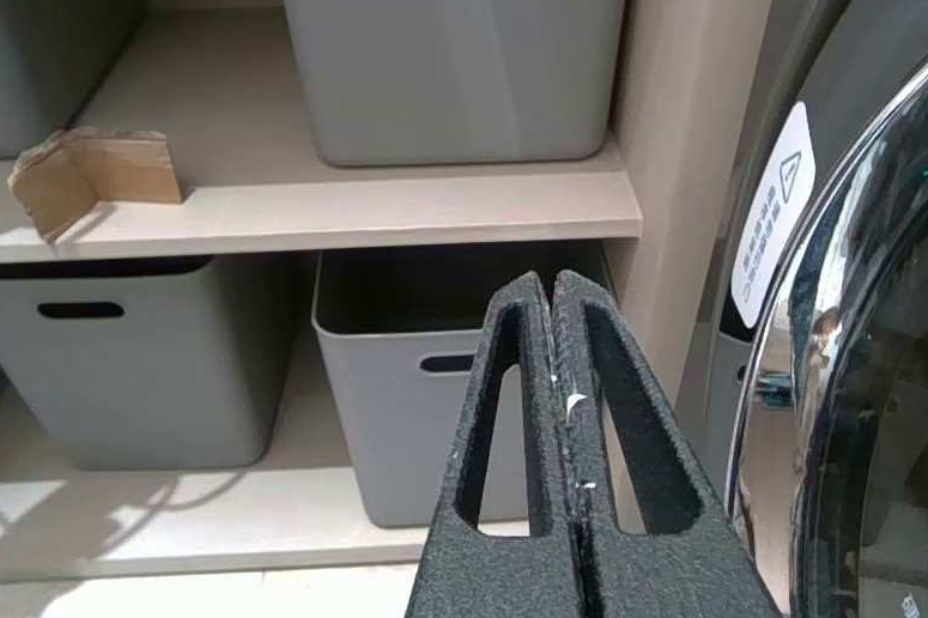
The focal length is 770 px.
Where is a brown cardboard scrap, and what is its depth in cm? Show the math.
Location: (91, 164)
Edge pixels: (16, 199), (167, 152)
Size in pixels = √((167 − 16)² + (199 − 152)²) = 158 px
Actual size ≈ 10.2 cm
Depth = focal length × actual size ÷ size in pixels = 770 × 10.2 ÷ 158 = 49.7 cm
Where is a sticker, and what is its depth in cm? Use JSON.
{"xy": [788, 176], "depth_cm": 29.1}
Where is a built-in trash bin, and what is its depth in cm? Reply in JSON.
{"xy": [139, 344], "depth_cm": 72.0}
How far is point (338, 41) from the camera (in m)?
0.52
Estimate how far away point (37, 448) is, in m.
0.88
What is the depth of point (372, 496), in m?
0.77
